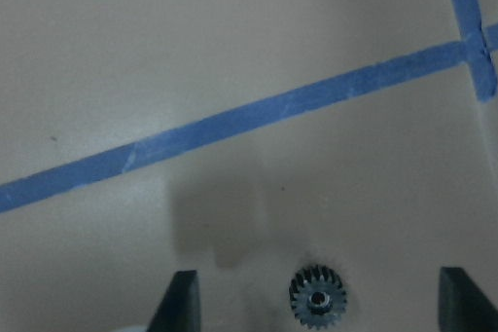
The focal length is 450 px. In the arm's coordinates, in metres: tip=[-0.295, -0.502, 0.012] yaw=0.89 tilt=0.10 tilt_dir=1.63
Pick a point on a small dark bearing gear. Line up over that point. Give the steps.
Small dark bearing gear: pixel (316, 290)
Going straight down, the gripper lands at: (310, 265)
Error right in the image ≈ 0.002 m
Error up in the image ≈ -0.009 m
Image right, in the arm's axes = (cos(yaw), sin(yaw)) = (cos(0.89), sin(0.89)) = (0.629, 0.777)
Image up, in the arm's axes = (-sin(yaw), cos(yaw)) = (-0.777, 0.629)
Move = error right * image right + error up * image up = 0.002 * (0.629, 0.777) + (-0.009) * (-0.777, 0.629) = (0.008, -0.004) m
Target = tip + move = (-0.295, -0.502) + (0.008, -0.004) = (-0.287, -0.506) m
Length of the move = sqrt(0.008^2 + (-0.004)^2) = 0.009 m
Lined up before moving (within 0.02 m)? 0.009 < 0.02, so yes
